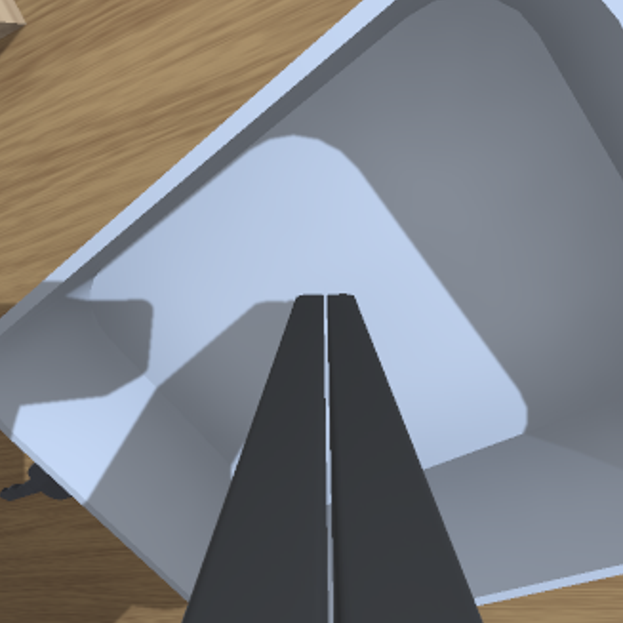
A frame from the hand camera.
The range from the camera to the tray at [477, 277] is 11.8 cm.
From the camera's viewpoint, the farther of the point at [140, 281] and the point at [183, 16] is the point at [140, 281].
The tray at [477, 277] and the point at [140, 281] sit about 10.1 cm from each other.
The distance from the camera to the point at [566, 56] is 7.8 cm.
The point at [44, 75] is at a depth of 11.5 cm.
From the lens, the point at [524, 313] is about 12.0 cm away.
Seen from the camera, the point at [284, 31] lies at a depth of 9.7 cm.
The point at [597, 147] appears at a camera distance of 9.5 cm.
